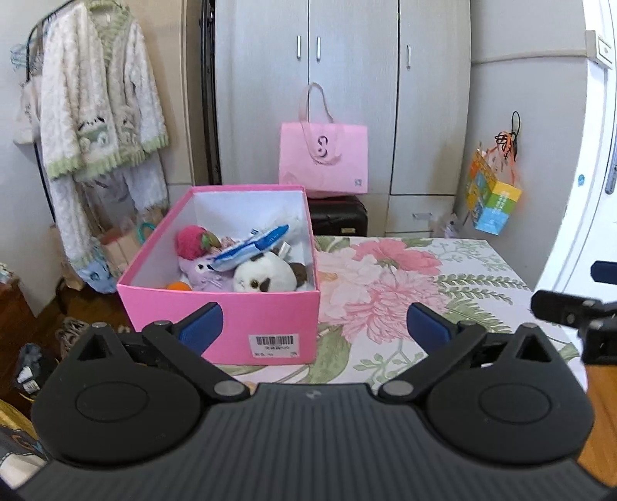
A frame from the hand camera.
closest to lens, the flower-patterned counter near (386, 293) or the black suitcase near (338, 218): The flower-patterned counter.
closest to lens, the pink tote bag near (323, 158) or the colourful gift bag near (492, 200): The colourful gift bag.
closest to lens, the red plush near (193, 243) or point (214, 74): The red plush near (193, 243).
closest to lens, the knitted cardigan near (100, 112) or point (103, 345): Point (103, 345).
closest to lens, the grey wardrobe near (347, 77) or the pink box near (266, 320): The pink box.
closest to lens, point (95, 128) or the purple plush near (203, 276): The purple plush near (203, 276).
